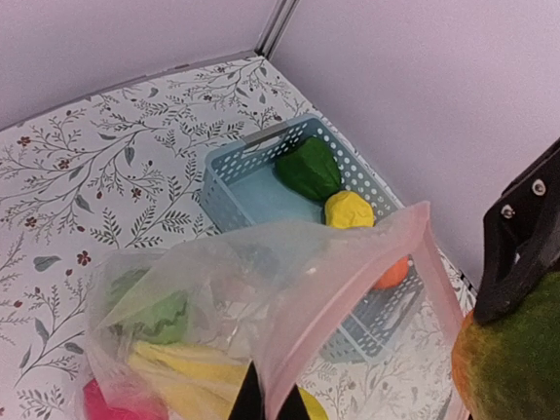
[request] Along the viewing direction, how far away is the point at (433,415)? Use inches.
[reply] It's about 15.6 inches away.
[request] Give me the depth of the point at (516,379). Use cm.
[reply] Somewhere near 7.2 centimeters.
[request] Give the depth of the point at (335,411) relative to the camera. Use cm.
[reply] Maybe 34.9 centimeters.
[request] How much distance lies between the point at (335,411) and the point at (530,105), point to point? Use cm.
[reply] Straight line: 53.3 centimeters.
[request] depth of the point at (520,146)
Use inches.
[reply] 17.9 inches.
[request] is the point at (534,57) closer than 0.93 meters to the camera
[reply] yes
